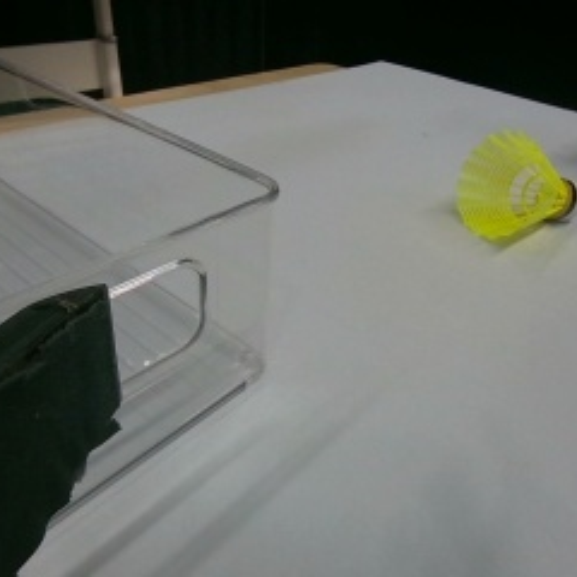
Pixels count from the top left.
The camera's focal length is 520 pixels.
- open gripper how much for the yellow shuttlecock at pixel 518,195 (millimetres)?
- Width-wise, the yellow shuttlecock at pixel 518,195 comes in at 62 millimetres.
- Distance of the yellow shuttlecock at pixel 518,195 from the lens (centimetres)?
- The camera sees the yellow shuttlecock at pixel 518,195 at a depth of 32.5 centimetres.
